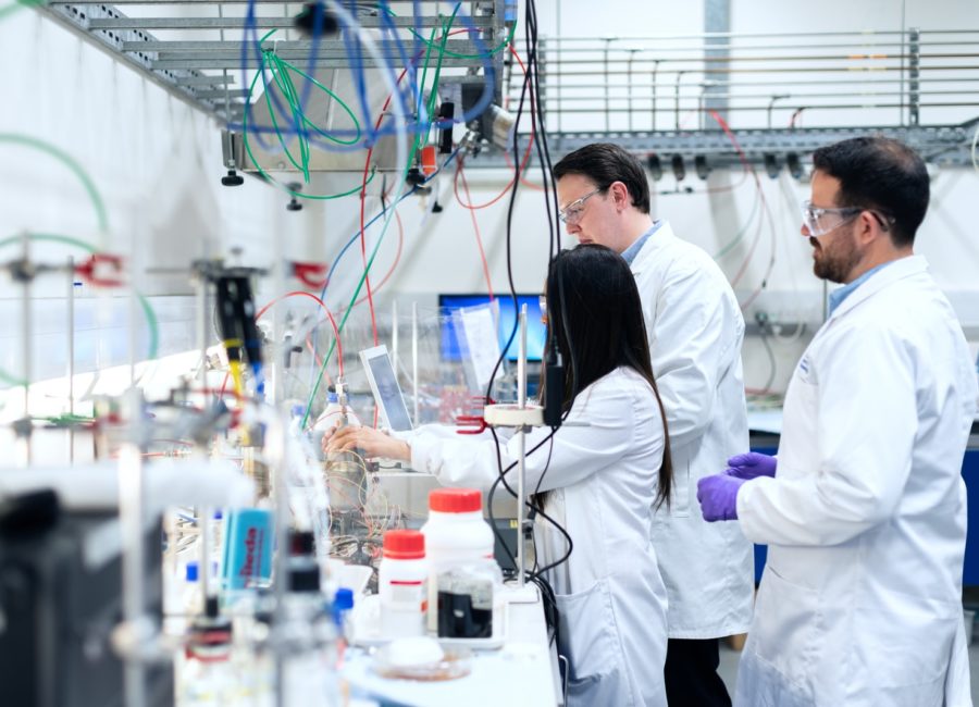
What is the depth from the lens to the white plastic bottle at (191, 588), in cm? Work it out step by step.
Opposite edges: (192, 560), (192, 616)
Physical size across the line of sight ≈ 7.4 cm
Apparent size = 616 - 560 = 56 px
Focal length ≈ 950 px
Distance from the camera = focal length × physical size / apparent size = 950 × 7.4 / 56 = 125.5 cm
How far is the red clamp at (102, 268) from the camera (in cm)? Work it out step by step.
Opposite edges: (73, 269), (124, 269)
Physical size across the line of sight ≈ 4.6 cm
Apparent size = 124 - 73 = 51 px
Distance from the camera = focal length × physical size / apparent size = 950 × 4.6 / 51 = 85.7 cm
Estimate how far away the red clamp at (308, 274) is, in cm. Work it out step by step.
Opposite edges: (290, 271), (327, 271)
Physical size across the line of sight ≈ 3.4 cm
Apparent size = 327 - 290 = 37 px
Distance from the camera = focal length × physical size / apparent size = 950 × 3.4 / 37 = 87.3 cm
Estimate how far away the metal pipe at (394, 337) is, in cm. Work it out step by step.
Opposite edges: (394, 300), (395, 376)
Physical size across the line of sight ≈ 18.6 cm
Apparent size = √((395 - 394)² + (376 - 300)²) = 76 px
Distance from the camera = focal length × physical size / apparent size = 950 × 18.6 / 76 = 232.5 cm
